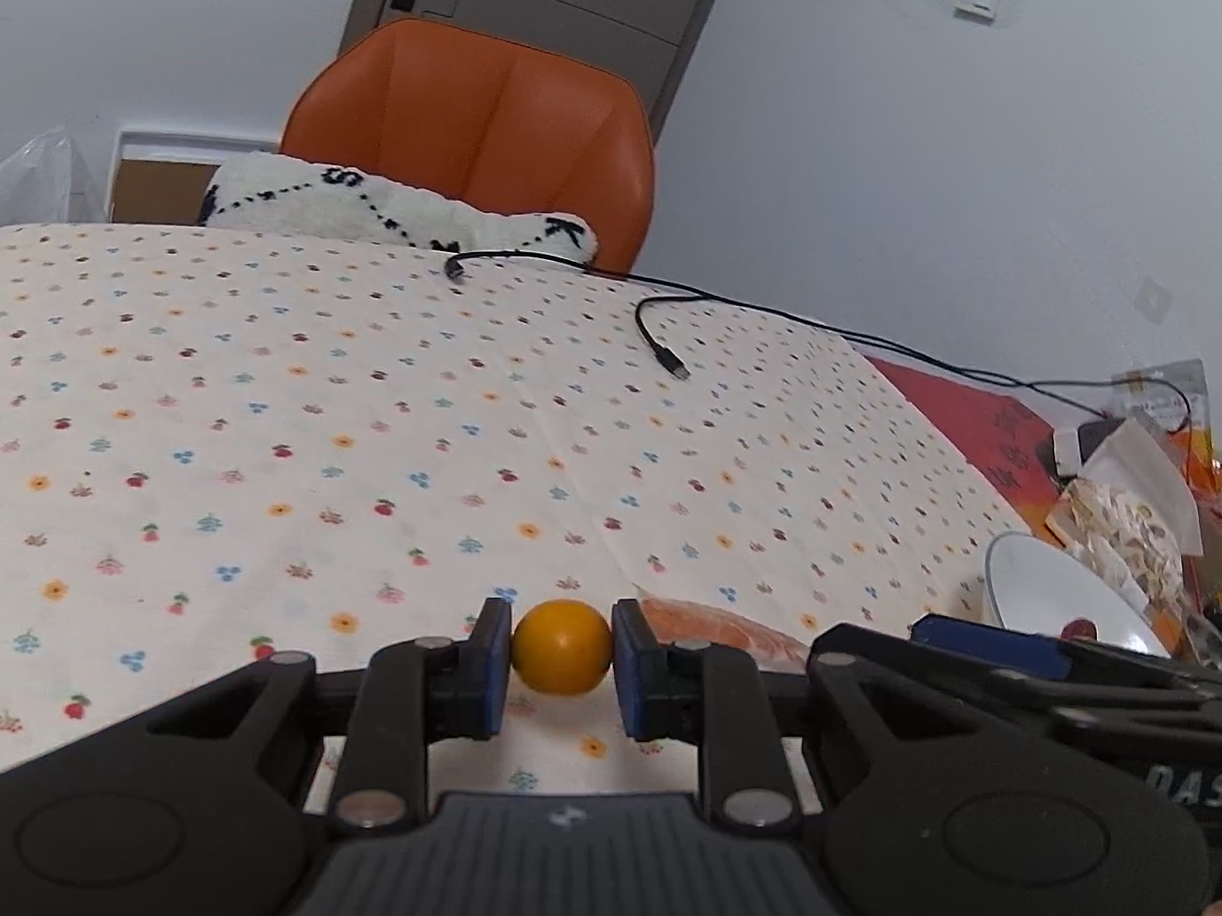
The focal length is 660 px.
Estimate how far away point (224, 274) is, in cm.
31.5
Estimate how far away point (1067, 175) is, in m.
0.724
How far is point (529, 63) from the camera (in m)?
0.776
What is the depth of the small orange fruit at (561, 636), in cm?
14.1
